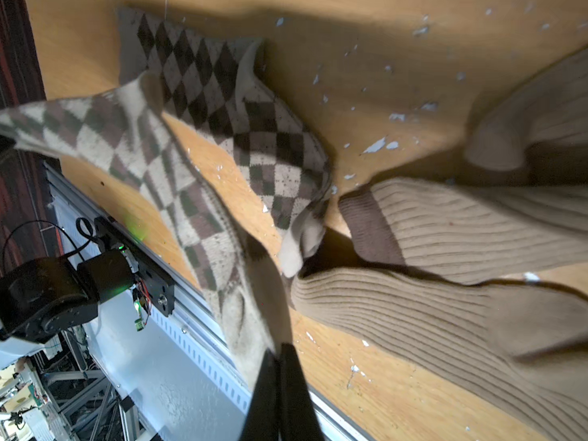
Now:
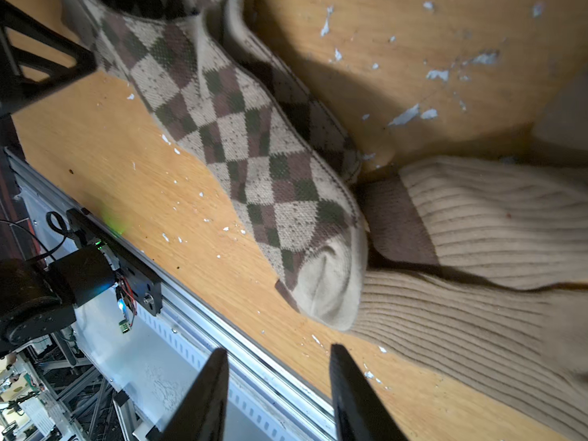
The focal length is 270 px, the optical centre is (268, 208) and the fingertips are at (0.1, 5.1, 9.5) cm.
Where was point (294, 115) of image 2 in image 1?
[291, 142]
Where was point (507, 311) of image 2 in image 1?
[458, 304]
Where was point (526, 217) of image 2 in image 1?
[461, 224]
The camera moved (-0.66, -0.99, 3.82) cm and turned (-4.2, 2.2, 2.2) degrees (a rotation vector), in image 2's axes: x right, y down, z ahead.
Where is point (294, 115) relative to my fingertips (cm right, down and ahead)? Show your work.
Match in image 1: (291, 142)
Lens distortion: small, but non-square pixels can throw off triangulation
Depth ≈ 14.8 cm
Right of the camera ≈ 1.4 cm
Down from the camera ≈ -4.8 cm
Offset = (right, down, depth) − fingertips = (1.4, -4.8, 14.8) − (0.1, 5.1, 9.5) = (1.3, -9.9, 5.3) cm
Between the fingers? no
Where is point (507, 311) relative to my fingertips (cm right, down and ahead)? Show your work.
Match in image 1: (458, 304)
Lens distortion: small
With the camera's turn undone = (458, 304) rotated by (4.2, -2.2, -2.2) degrees = (442, 273)
Parallax in x = 442 − 507 = -65 px
Pixels from centre = 442 − 268 = 174 px
Depth = (focal length × move right − pixels from centre × move ahead) ÷ parallax = (270 × (-0.66) − 174 × 3.82) ÷ (-65) = (-178.2 − 664.68) ÷ (-65) = -842.88 ÷ (-65) = 13.0 cm
Right of the camera ≈ 11.6 cm
Down from the camera ≈ 4.7 cm
Offset = (right, down, depth) − fingertips = (11.6, 4.7, 13.0) − (0.1, 5.1, 9.5) = (11.5, -0.4, 3.5) cm
Between the fingers? no
